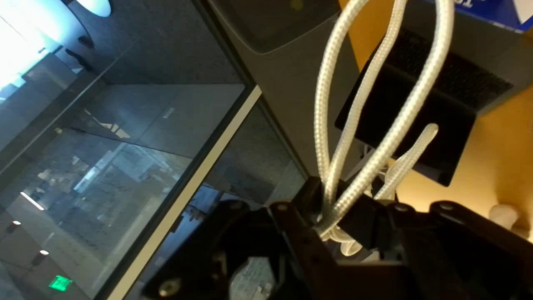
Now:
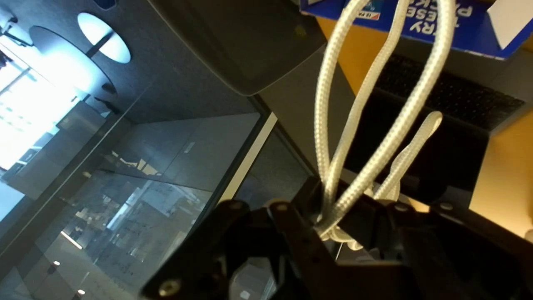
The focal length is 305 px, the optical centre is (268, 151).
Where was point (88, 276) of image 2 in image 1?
[53, 237]
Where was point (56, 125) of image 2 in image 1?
[22, 76]
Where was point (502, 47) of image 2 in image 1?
[521, 22]
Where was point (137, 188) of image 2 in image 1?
[108, 151]
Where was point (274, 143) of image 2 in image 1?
[255, 117]
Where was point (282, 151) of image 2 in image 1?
[262, 126]
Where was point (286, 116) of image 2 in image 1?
[270, 89]
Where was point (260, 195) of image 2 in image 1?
[235, 168]
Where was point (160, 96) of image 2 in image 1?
[140, 57]
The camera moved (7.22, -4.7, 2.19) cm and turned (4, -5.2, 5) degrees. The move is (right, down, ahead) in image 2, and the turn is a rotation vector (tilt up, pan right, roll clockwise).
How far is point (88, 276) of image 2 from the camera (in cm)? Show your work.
Same point in image 1: (53, 237)
Lens distortion: small
With the camera's turn undone = (53, 237) rotated by (-4, 5.2, -5) degrees = (96, 272)
Shift in x = 96 - 88 = 8 px, too small to triangulate
Estimated depth ~ 287.7 cm
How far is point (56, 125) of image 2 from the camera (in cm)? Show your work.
Same point in image 1: (22, 76)
Lens distortion: small
With the camera's turn undone = (22, 76) rotated by (-4, 5.2, -5) degrees = (63, 121)
Shift in x = 63 - 56 = 7 px, too small to triangulate
Estimated depth ~ 445.4 cm
